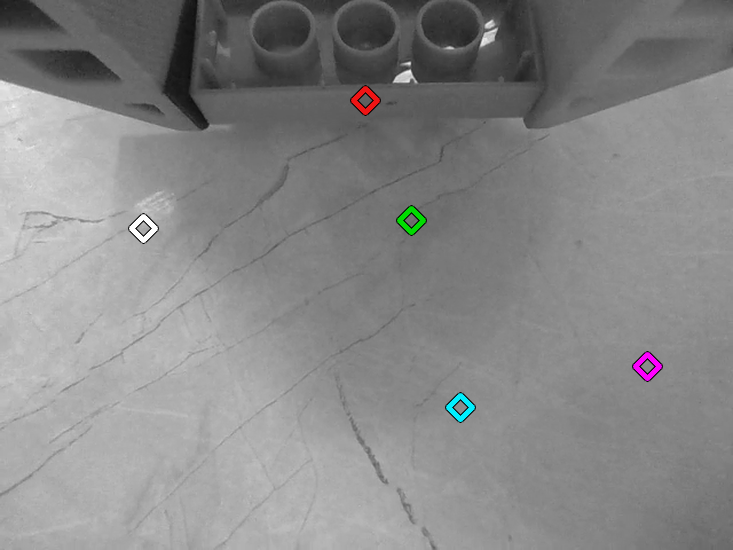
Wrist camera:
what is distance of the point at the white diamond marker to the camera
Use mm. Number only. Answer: 97
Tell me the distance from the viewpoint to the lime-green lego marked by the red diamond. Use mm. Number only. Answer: 82
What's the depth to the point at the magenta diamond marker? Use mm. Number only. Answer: 91
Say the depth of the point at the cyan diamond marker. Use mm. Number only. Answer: 89
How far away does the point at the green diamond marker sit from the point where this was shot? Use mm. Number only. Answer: 98
